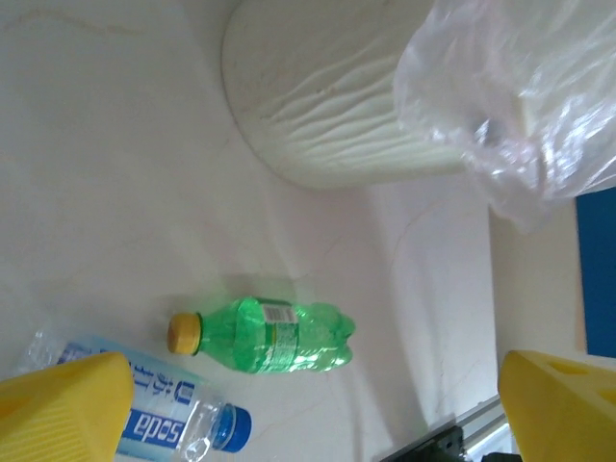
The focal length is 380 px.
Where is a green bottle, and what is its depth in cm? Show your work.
Location: (274, 335)
Opposite edges: (257, 372), (263, 298)
Apparent size = sqrt((263 - 257)^2 + (372 - 298)^2) = 74 px
Physical size ≈ 5.7 cm
Depth = focal length * physical size / apparent size = 380 * 5.7 / 74 = 29.3 cm
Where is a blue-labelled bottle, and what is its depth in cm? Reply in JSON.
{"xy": [159, 419], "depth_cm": 23.1}
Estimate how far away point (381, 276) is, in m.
0.478
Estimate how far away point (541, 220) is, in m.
0.257
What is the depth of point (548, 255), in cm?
68.3
